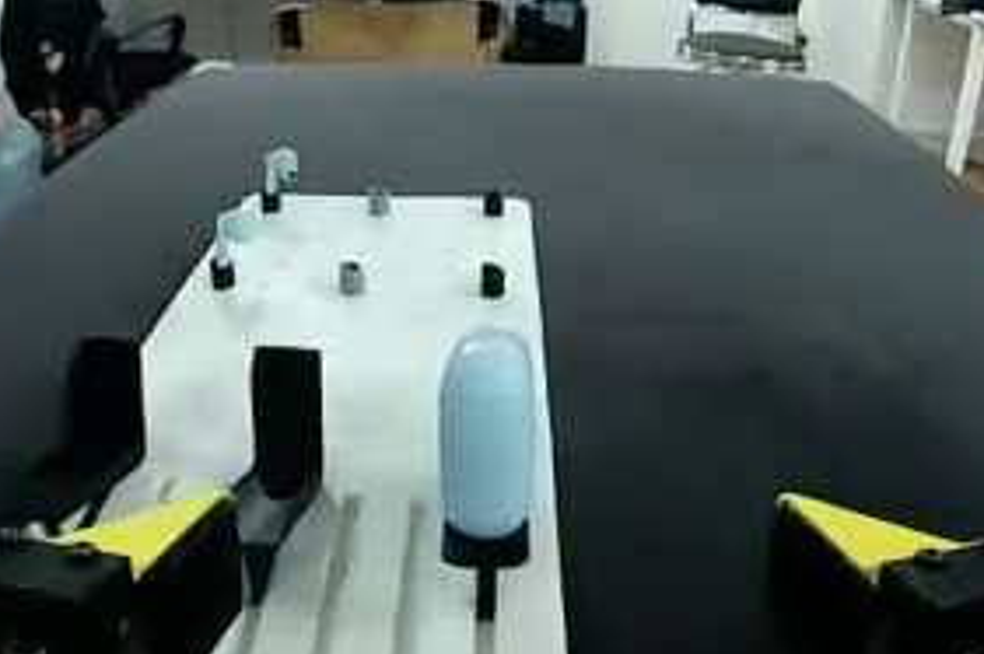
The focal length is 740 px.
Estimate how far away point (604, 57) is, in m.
2.871
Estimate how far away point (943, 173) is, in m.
0.494
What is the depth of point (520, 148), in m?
0.502
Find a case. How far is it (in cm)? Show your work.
Pixel: (488, 431)
Edge pixels: (439, 449), (534, 449)
Size in pixels = 534 - 439 = 95 px
Real size ~ 2.2 cm
Distance from the camera = focal length * real size / size in pixels = 740 * 2.2 / 95 = 17.1 cm
